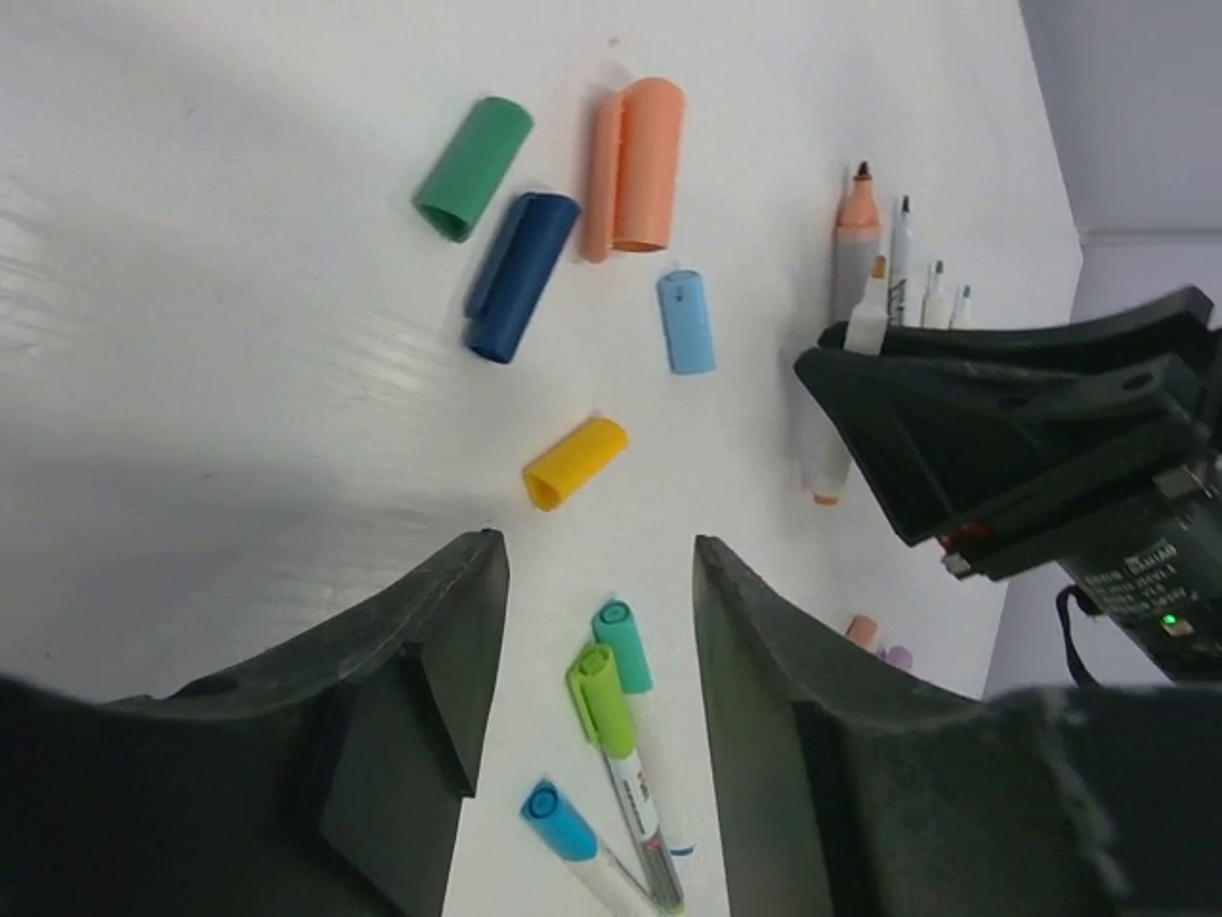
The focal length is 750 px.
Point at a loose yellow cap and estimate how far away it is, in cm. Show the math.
Pixel: (575, 461)
Endpoints: (528, 496), (619, 426)
Span in pixels = √((619 − 528)² + (496 − 426)²) = 115 px
Actual span ≈ 3.2 cm
Distance = focal length × actual span / span in pixels = 750 × 3.2 / 115 = 20.9 cm
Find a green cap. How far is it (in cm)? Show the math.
Pixel: (474, 170)
Endpoints: (434, 227), (515, 102)
Span in pixels = √((515 − 434)² + (227 − 102)²) = 149 px
Actual span ≈ 3.2 cm
Distance = focal length × actual span / span in pixels = 750 × 3.2 / 149 = 16.1 cm
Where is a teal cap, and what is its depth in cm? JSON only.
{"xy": [621, 648], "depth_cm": 22.7}
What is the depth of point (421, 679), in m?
0.095
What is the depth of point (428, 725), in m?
0.100
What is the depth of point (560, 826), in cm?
21.9
